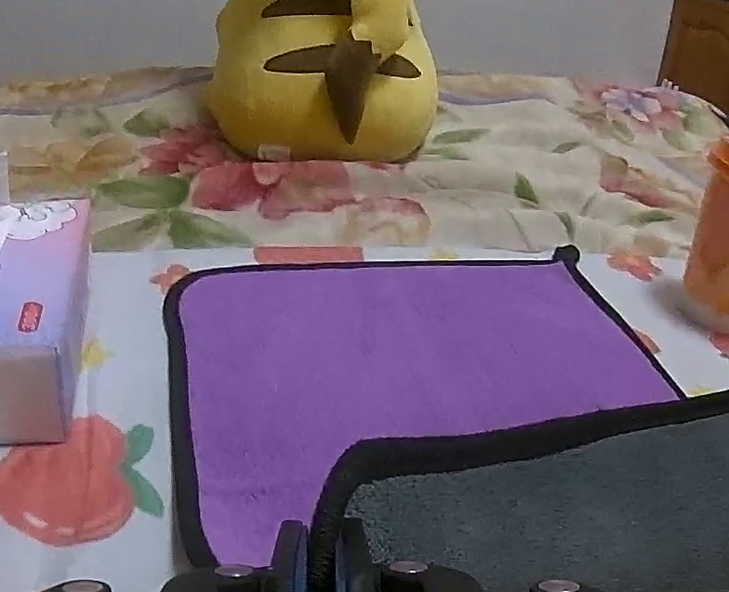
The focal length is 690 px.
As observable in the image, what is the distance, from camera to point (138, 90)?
0.801m

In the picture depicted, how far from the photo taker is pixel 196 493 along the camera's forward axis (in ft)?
0.894

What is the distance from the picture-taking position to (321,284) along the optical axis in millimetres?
432

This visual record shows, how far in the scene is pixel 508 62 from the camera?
177.5cm

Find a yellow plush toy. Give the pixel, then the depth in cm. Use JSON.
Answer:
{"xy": [339, 4], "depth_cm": 61.1}

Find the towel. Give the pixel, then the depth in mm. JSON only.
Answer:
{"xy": [414, 366], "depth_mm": 371}

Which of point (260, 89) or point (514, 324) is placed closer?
point (514, 324)

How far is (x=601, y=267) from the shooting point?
1.725ft

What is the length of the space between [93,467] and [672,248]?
55.2 cm

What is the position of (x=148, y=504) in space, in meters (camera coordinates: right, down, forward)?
(-0.089, 0.085, 0.267)

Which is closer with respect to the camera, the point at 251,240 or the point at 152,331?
the point at 152,331

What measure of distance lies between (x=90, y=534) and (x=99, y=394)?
89 mm

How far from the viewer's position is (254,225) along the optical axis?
1.801ft

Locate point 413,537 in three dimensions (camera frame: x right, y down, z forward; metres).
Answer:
(0.012, 0.056, 0.154)

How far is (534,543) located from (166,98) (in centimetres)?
73.4

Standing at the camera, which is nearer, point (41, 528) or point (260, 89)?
point (41, 528)

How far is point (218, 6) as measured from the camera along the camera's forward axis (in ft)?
4.834

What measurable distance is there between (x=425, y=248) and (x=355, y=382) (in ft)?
0.723

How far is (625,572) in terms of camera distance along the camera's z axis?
18.0 centimetres
